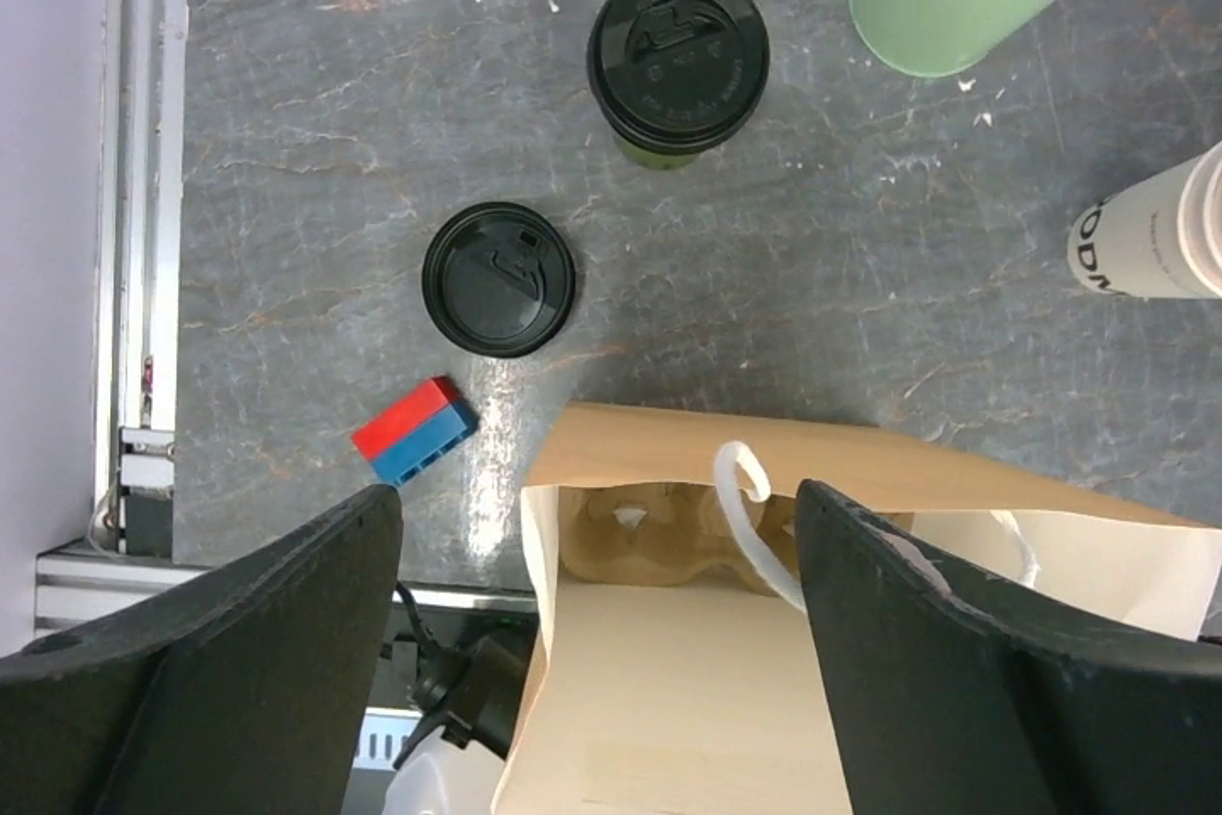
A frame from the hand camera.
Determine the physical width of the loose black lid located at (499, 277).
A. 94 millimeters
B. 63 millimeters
A.
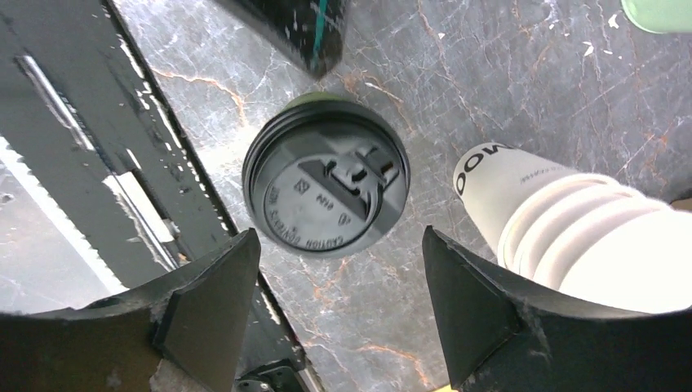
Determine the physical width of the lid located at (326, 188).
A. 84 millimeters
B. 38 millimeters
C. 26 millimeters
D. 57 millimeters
A.
